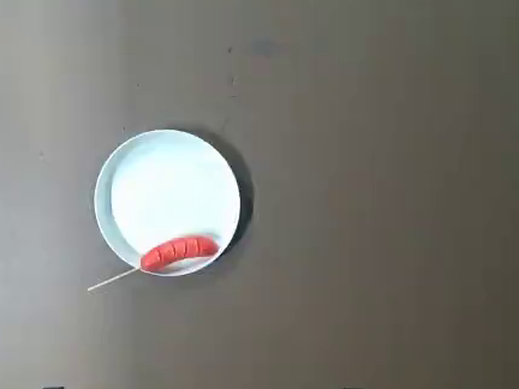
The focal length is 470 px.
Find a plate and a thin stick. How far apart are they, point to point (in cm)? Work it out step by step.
Plate: at (166, 186), depth ≈ 59.8 cm
Thin stick: at (137, 269), depth ≈ 61.9 cm
Offset in the image plane ≈ 11.6 cm
Depth offset = 61.9 − 59.8 = 2.1 cm
Distance = √(offset in the image plane² + depth offset²) = √(11.6² + 2.1²) = 11.8 cm
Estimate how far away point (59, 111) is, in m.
0.593
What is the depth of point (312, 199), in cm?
59.4
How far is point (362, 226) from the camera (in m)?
0.596
